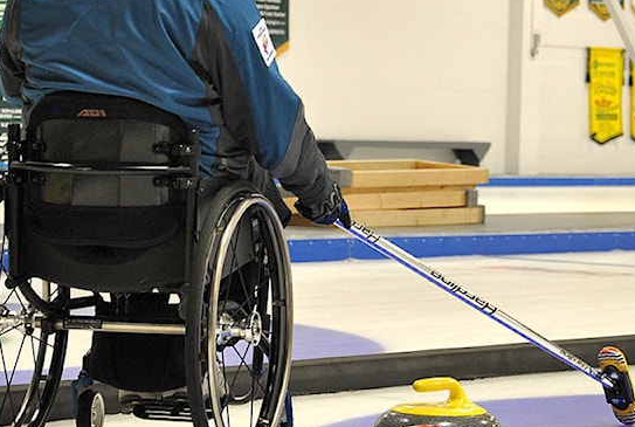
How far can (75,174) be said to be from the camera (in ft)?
8.01

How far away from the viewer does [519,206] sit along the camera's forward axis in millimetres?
11458

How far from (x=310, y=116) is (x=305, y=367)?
11412 millimetres

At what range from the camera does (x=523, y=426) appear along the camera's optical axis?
313 cm

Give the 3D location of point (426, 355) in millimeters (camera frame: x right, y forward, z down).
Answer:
(282, 3650, 367)

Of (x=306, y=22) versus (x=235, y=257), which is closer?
(x=235, y=257)

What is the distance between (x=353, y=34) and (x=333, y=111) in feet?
2.87

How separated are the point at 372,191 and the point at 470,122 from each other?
7.75 meters

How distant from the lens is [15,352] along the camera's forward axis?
410cm

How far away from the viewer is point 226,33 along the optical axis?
96.9 inches

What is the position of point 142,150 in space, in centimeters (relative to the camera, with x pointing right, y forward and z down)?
(-30, 243, -11)

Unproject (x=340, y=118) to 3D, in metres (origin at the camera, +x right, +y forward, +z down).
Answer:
(0.25, 15.05, -1.01)

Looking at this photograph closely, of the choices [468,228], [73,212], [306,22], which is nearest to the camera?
[73,212]

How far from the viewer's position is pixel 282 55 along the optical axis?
14.6 m

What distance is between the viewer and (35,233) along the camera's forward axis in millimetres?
2490

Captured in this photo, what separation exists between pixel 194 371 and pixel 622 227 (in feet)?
22.1

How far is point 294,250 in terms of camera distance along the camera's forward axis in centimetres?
722

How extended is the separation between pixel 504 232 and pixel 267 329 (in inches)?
220

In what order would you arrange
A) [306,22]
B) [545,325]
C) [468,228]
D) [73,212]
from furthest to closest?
[306,22] → [468,228] → [545,325] → [73,212]

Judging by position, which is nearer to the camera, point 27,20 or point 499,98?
point 27,20

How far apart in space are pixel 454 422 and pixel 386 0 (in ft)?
42.7

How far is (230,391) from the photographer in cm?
255

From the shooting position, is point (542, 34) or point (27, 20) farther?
point (542, 34)
